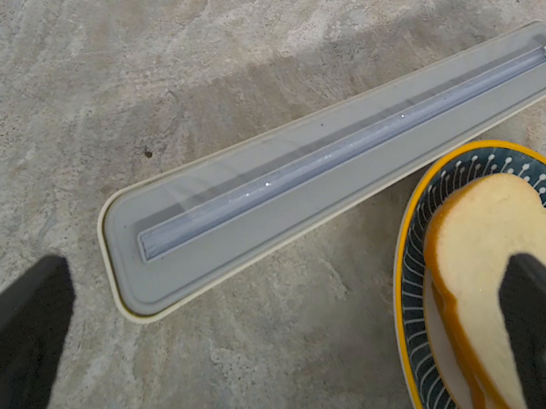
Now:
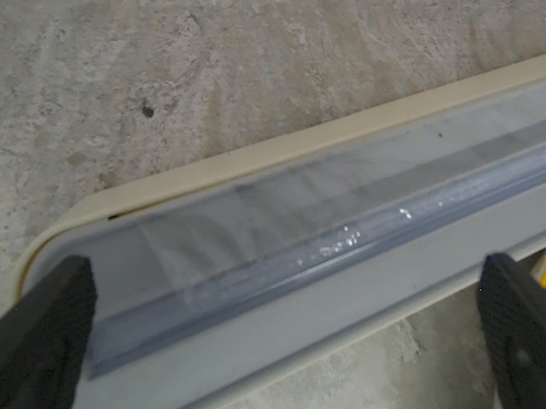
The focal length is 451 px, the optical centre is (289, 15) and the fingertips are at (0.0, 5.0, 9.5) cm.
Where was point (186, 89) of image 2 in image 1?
[171, 137]
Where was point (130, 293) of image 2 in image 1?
[161, 215]
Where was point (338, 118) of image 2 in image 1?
[267, 132]
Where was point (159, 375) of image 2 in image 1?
[182, 257]
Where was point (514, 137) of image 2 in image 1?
[365, 121]
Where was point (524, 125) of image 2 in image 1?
[369, 115]
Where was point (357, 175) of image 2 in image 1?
[279, 149]
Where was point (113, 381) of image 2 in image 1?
[158, 261]
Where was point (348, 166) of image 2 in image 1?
[273, 145]
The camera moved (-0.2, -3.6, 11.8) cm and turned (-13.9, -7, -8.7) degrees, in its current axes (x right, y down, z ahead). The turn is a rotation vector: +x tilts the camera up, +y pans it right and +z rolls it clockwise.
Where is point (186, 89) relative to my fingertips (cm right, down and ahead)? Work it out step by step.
Same point in image 1: (171, 137)
Lens distortion: small, but non-square pixels can throw off triangulation
Estimated depth ≈ 17.8 cm
Right of the camera ≈ -4.1 cm
Down from the camera ≈ 2.7 cm
From the fingertips = (right, down, depth) - fingertips = (-4.1, 2.7, 17.8) - (0.0, 5.0, 9.5) = (-4.1, -2.3, 8.3) cm
Between the fingers? no
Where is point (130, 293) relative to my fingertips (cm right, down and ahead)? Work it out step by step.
Same point in image 1: (161, 215)
Lens distortion: small
With the camera's turn undone = (161, 215) rotated by (13.9, 7, 8.7) degrees = (207, 76)
Disparity in y = 76 - 293 = -217 px
Pixels from centre = 76 - 15 = 61 px
Depth = (focal length · move down - pixels from centre · move ahead) / disparity = (451 · (-3.6) - 61 · 11.8) / (-217) = (-1623.6 - 719.8) / (-217) = -2343.4 / (-217) = 10.8 cm
Right of the camera ≈ -3.8 cm
Down from the camera ≈ 6.2 cm
From the fingertips = (right, down, depth) - fingertips = (-3.8, 6.2, 10.8) - (0.0, 5.0, 9.5) = (-3.8, 1.2, 1.3) cm
Between the fingers? maybe
